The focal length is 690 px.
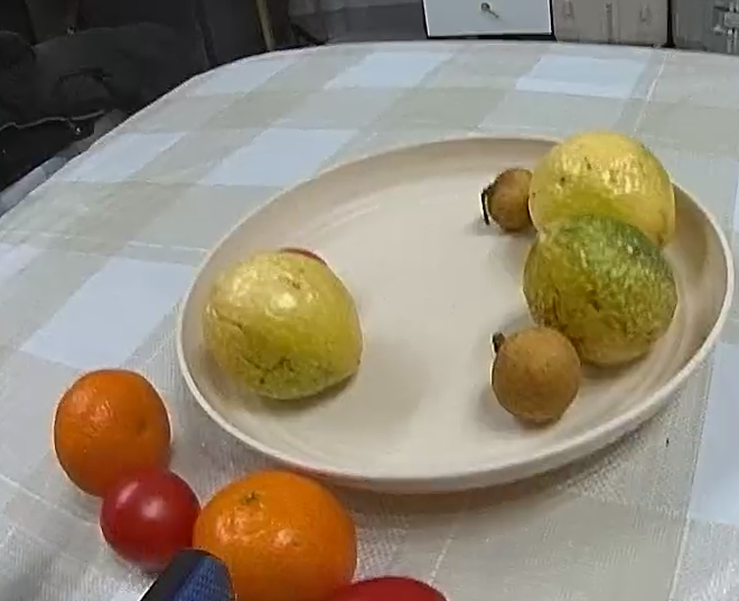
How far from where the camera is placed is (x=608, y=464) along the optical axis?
19.4 cm

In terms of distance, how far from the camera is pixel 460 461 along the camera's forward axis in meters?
0.204

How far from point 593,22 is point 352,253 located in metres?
1.884

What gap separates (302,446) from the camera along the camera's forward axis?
0.218 metres

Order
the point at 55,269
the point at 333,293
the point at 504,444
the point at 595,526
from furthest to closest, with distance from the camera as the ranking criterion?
1. the point at 55,269
2. the point at 333,293
3. the point at 504,444
4. the point at 595,526

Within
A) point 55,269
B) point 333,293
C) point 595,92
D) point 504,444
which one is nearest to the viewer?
point 504,444

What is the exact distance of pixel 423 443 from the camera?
0.213 metres

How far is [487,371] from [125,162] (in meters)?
0.371

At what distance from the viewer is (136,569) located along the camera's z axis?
20.1cm

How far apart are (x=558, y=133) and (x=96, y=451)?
11.87 inches

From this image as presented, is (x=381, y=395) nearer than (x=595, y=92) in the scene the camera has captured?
Yes

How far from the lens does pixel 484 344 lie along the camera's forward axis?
0.800ft

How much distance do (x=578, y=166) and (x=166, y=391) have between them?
0.590 ft

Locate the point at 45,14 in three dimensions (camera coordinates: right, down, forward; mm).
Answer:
(-1549, -1319, 2732)

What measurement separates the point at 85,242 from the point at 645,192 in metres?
0.322

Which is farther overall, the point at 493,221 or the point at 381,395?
the point at 493,221

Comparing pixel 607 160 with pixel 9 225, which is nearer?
pixel 607 160

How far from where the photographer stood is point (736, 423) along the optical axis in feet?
0.635

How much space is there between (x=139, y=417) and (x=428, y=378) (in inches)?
3.94

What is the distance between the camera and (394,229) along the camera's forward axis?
1.047 ft

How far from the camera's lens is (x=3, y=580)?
0.682 feet

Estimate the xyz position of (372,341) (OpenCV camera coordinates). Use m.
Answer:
(0.001, 0.015, 0.260)

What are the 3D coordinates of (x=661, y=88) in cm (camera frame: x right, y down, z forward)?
(19.1, -14.9, 42.2)
